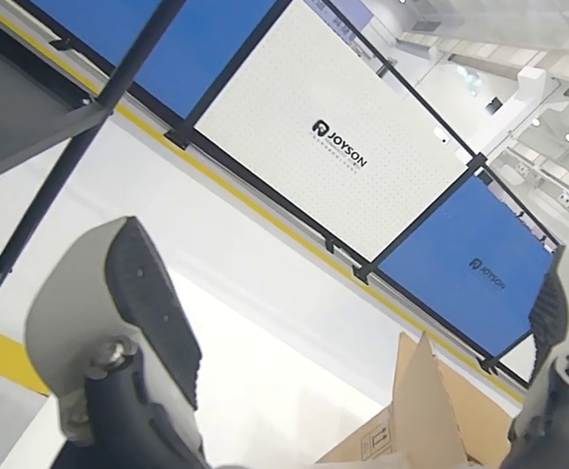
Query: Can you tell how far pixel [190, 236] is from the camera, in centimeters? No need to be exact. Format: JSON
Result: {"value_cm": 198}
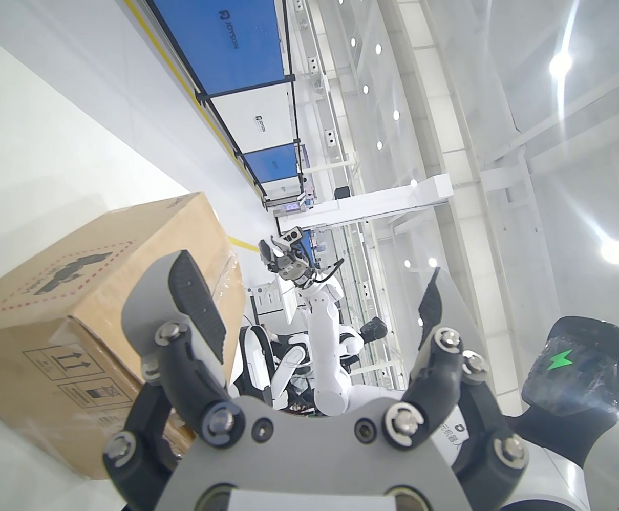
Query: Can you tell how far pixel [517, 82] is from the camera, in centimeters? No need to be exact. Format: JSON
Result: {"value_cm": 401}
